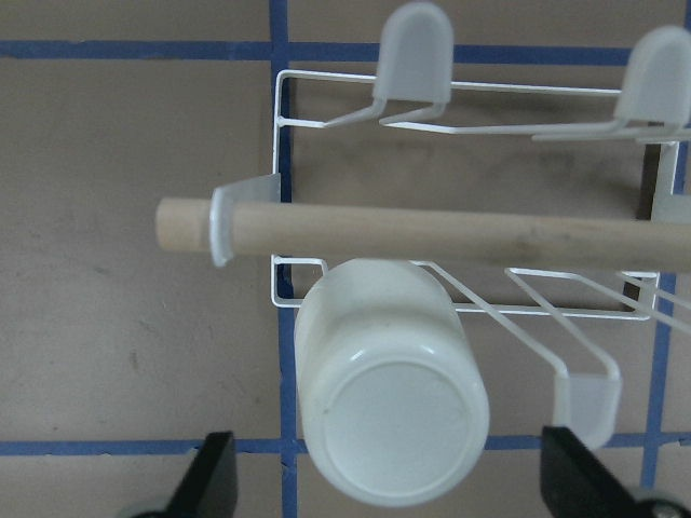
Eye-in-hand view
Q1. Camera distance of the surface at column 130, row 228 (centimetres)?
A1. The depth is 29.4 centimetres.

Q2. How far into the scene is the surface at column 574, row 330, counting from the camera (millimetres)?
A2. It's about 313 millimetres away.

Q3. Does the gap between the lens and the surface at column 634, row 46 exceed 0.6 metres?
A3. nope

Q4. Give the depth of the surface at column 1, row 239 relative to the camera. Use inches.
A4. Estimated at 11.5 inches.

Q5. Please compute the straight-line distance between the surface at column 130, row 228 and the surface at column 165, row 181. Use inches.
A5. About 1.4 inches, straight-line.

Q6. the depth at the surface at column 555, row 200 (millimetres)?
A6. Approximately 298 millimetres.

